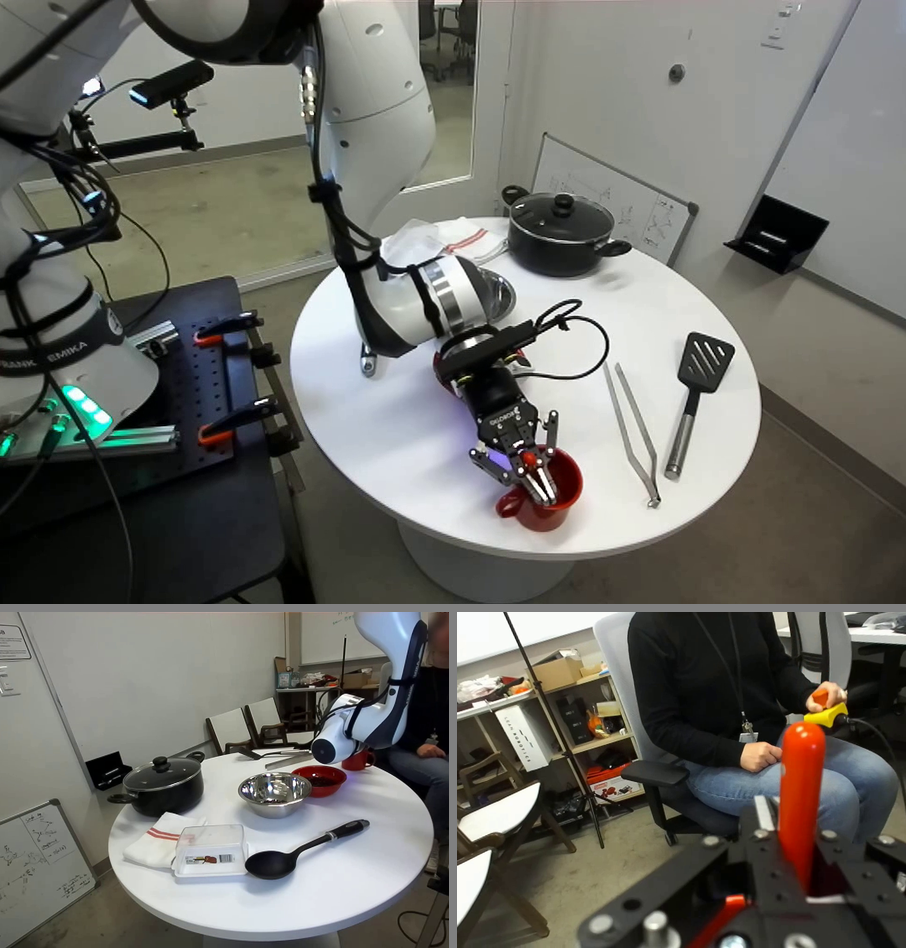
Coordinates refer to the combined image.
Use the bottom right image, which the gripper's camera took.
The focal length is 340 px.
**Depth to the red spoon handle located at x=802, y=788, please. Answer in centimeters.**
The depth is 11 cm.

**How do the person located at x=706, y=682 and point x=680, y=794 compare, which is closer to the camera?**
The person located at x=706, y=682 is closer to the camera.

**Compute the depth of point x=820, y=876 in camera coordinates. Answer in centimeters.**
It's about 12 cm away.

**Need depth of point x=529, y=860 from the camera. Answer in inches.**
The depth is 83 in.

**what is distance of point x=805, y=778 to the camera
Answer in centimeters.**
Depth: 10 cm.

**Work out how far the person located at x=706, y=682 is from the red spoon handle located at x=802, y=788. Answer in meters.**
Somewhere around 0.83 m.

